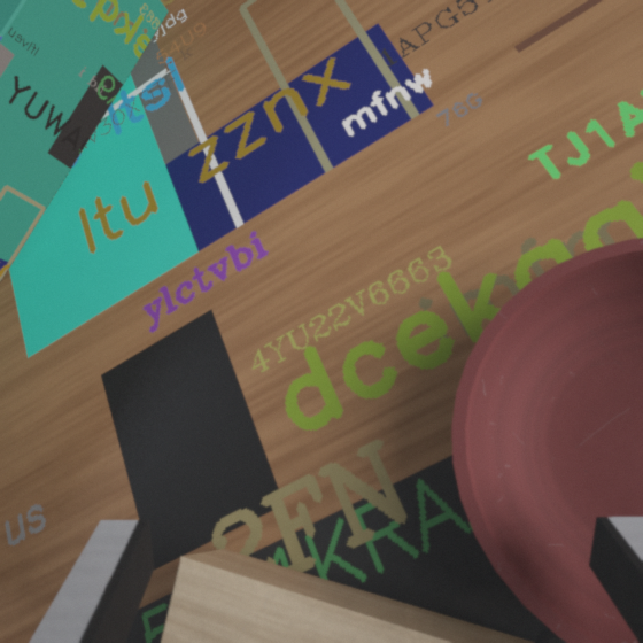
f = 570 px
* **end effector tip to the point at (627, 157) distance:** 11.9 cm
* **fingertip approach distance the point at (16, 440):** 8.7 cm
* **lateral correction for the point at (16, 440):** left 11.5 cm
